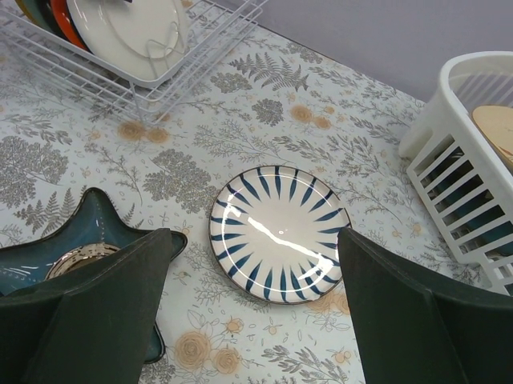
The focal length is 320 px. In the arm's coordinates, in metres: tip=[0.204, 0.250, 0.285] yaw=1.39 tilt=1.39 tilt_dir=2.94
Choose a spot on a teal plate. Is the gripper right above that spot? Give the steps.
Teal plate: pixel (94, 223)
Going straight down, the gripper lands at: (222, 319)
Gap right in the picture ~ -0.164 m
Gap up in the picture ~ 0.101 m
Picture right, in the arm's axes = (cos(yaw), sin(yaw)) = (cos(1.39), sin(1.39)) = (0.180, 0.984)
Picture up, in the arm's axes = (-sin(yaw), cos(yaw)) = (-0.984, 0.180)
Move = gap right * picture right + gap up * picture up = -0.164 * (0.180, 0.984) + 0.101 * (-0.984, 0.180) = (-0.129, -0.143) m
Target = tip + move = (0.204, 0.250) + (-0.129, -0.143) = (0.075, 0.107) m
Distance to move = sqrt((-0.129)**2 + (-0.143)**2) = 0.193 m
Lined up (within 0.02 m)? 0.193 >= 0.02, so no
